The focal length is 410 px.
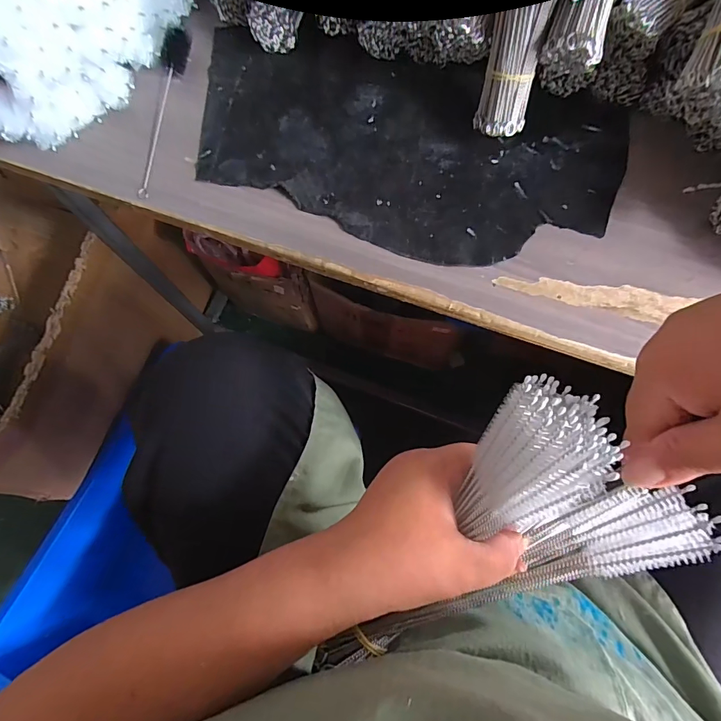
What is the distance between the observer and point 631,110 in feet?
1.231

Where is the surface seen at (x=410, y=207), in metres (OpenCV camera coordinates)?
(0.043, -0.132, 0.357)

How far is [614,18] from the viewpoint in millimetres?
321

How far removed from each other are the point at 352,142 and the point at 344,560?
0.349 m

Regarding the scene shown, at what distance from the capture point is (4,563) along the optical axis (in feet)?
3.131

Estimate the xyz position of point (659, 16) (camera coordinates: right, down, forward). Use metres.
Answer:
(0.225, -0.259, 0.311)

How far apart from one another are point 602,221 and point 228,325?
87.5 cm

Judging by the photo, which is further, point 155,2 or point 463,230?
point 155,2

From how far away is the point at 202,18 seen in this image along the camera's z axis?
428mm

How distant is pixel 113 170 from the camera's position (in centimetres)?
38.0

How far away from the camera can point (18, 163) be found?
15.30 inches

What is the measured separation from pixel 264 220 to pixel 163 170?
11.2 centimetres

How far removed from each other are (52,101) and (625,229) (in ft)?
1.690

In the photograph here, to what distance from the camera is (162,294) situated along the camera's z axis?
2.628 feet

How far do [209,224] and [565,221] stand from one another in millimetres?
307

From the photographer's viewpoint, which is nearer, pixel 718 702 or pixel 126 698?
pixel 126 698

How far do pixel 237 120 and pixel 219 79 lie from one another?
5.8cm

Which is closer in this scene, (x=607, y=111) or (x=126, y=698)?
(x=126, y=698)

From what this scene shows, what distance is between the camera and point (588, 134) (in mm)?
372

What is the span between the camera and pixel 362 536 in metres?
0.210

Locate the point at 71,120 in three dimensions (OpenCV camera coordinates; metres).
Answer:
(-0.271, -0.225, 0.387)

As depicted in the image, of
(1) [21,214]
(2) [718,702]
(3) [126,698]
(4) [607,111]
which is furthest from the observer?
(1) [21,214]

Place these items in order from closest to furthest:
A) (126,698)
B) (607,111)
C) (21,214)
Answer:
(126,698)
(607,111)
(21,214)
